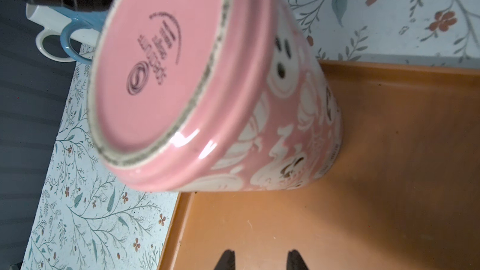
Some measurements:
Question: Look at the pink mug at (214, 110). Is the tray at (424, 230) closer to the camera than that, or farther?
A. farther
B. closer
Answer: A

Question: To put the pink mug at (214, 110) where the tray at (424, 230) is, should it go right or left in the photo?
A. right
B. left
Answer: A

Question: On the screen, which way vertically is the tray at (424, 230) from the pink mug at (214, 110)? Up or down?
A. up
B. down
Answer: B

